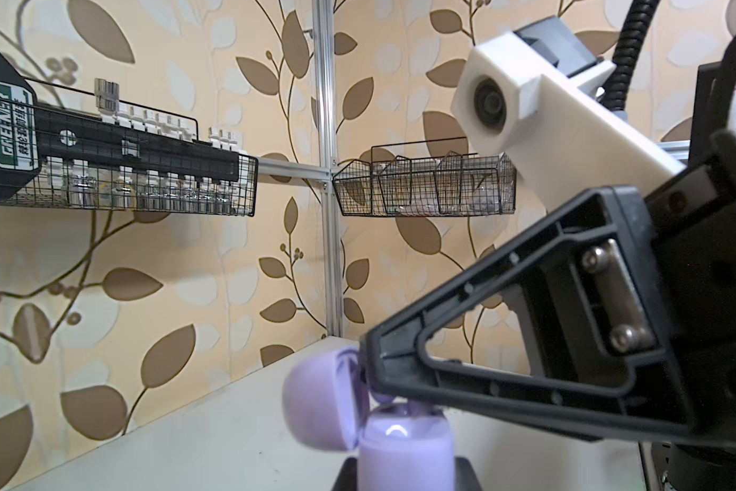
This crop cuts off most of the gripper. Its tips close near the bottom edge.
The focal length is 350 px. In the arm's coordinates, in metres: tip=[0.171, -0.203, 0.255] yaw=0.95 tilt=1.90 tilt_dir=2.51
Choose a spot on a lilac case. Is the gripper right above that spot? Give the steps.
Lilac case: pixel (403, 487)
Spot straight below the gripper: (404, 481)
Gap right in the picture ≈ 0.000 m
Gap up in the picture ≈ -0.027 m
Picture right, in the arm's axes = (cos(yaw), sin(yaw)) = (cos(0.95), sin(0.95)) = (0.582, 0.813)
Picture up, in the arm's axes = (-sin(yaw), cos(yaw)) = (-0.813, 0.582)
Move = gap right × picture right + gap up × picture up = 0.000 × (0.582, 0.813) + (-0.027) × (-0.813, 0.582) = (0.022, -0.016) m
Goal = tip + move = (0.171, -0.203) + (0.022, -0.016) = (0.193, -0.219) m
Distance to move = √(0.022² + (-0.016)²) = 0.027 m
Lined up (within 0.02 m)? 0.027 ≥ 0.02, so no
